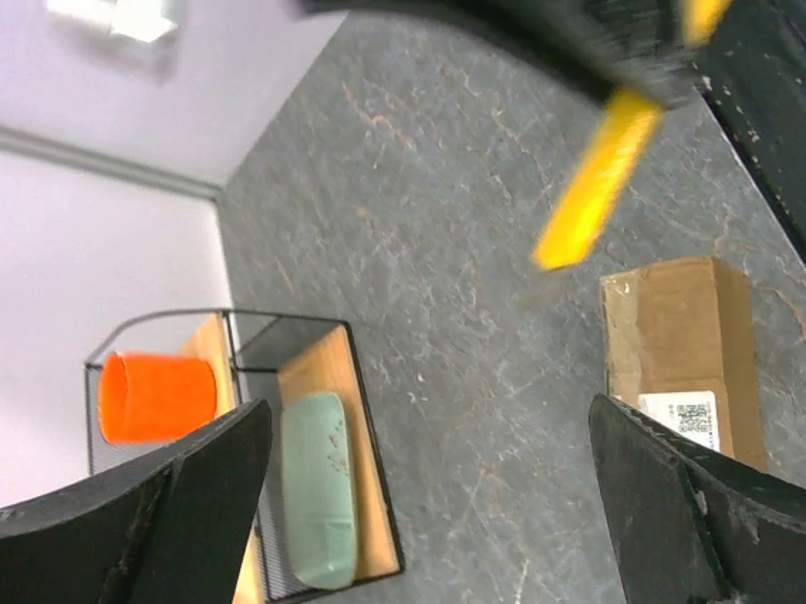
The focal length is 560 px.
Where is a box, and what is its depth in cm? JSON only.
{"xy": [678, 326], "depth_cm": 33.8}
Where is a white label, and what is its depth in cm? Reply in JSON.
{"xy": [688, 412], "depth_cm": 33.0}
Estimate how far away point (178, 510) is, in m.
0.10
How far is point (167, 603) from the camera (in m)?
0.10
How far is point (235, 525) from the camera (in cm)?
12.5
